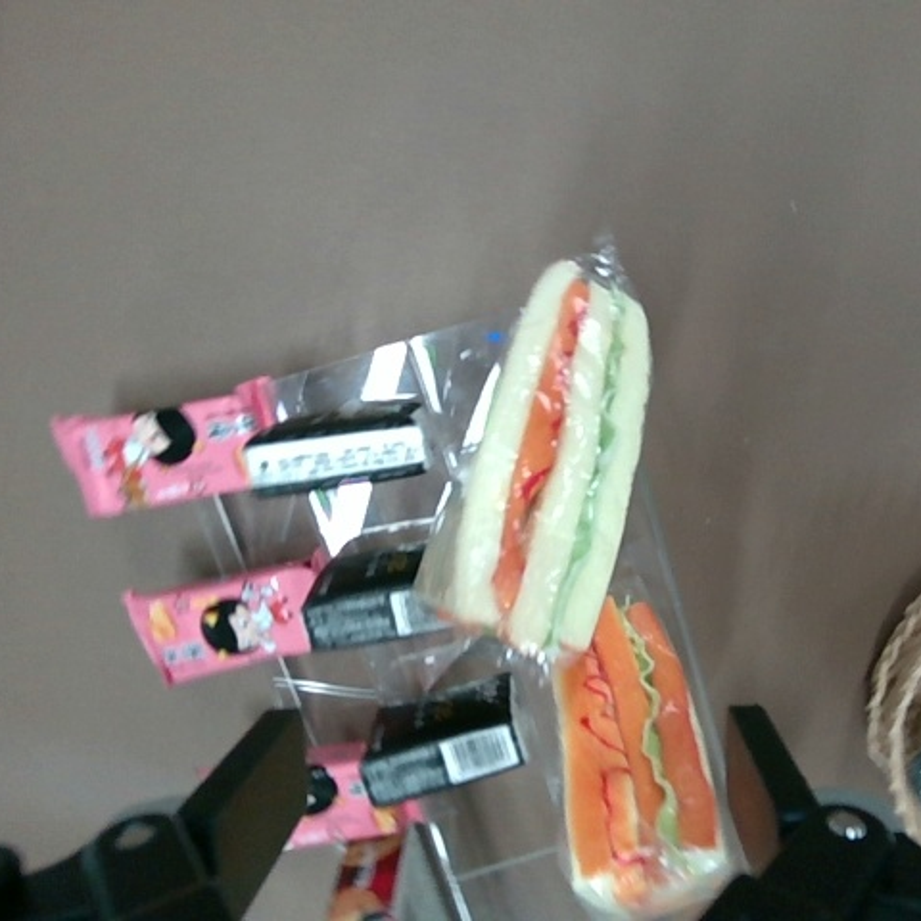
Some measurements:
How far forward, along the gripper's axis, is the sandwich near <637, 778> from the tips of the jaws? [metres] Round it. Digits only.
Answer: 0.08
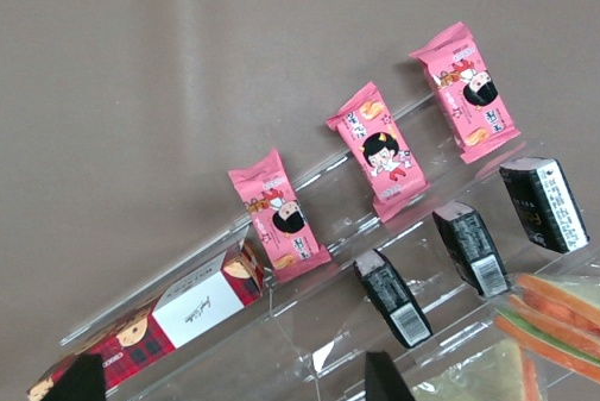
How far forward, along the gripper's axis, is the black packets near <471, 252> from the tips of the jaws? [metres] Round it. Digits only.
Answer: 0.21
